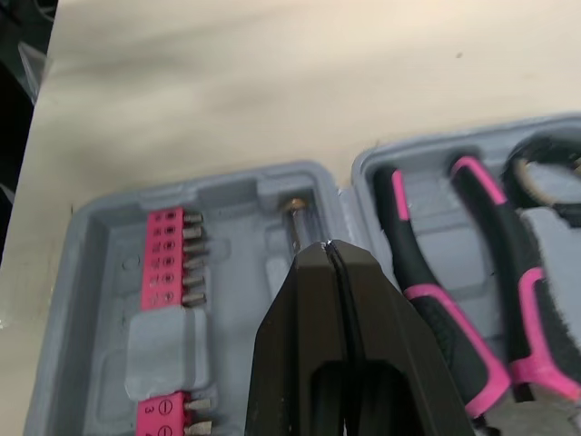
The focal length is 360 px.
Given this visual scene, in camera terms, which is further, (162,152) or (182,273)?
(162,152)

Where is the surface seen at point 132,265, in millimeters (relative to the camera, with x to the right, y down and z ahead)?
(-72, 22, 159)

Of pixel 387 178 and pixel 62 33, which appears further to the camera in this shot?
pixel 62 33

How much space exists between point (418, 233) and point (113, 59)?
0.244 meters

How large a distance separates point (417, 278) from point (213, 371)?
8.1 centimetres

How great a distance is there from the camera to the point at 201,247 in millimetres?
152

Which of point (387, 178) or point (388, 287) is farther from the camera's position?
point (387, 178)

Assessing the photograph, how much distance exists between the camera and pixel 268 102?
0.216m

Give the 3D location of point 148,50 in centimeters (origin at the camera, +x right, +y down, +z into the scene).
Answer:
(-10.5, -12.1, 25.8)

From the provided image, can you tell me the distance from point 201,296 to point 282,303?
0.076 metres

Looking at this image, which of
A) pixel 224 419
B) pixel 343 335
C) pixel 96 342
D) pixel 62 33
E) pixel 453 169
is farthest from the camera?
pixel 62 33

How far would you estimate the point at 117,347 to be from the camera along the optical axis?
13.9 cm

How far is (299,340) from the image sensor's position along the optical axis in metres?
0.060

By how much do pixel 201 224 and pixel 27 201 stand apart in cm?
10.8

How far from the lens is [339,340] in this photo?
0.060m

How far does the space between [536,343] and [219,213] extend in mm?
130

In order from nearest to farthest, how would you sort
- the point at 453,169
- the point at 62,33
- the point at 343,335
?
the point at 343,335
the point at 453,169
the point at 62,33

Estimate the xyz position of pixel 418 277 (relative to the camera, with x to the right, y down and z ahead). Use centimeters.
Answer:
(4.7, 2.3, 13.4)

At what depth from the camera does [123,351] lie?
139mm

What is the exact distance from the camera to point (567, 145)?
0.539 feet

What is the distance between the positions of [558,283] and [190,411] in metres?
0.140

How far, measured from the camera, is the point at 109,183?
0.192 metres

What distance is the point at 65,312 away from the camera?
0.434 feet
